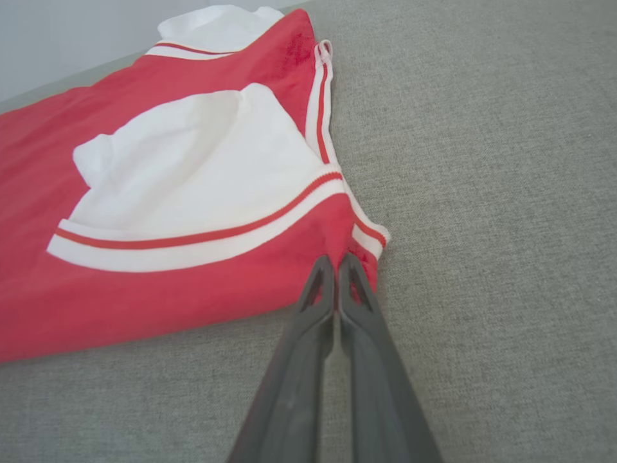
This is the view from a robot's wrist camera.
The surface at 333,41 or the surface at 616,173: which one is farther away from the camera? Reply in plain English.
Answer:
The surface at 333,41 is the more distant one.
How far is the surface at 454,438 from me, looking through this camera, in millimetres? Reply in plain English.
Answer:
Estimated at 99 millimetres.
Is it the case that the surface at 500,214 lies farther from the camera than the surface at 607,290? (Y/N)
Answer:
Y
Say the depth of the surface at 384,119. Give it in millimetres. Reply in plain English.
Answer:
The camera is 183 millimetres from the surface at 384,119.
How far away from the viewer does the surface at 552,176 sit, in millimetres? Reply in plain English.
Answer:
Around 135 millimetres.
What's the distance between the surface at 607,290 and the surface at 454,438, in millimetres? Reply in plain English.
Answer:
82 millimetres
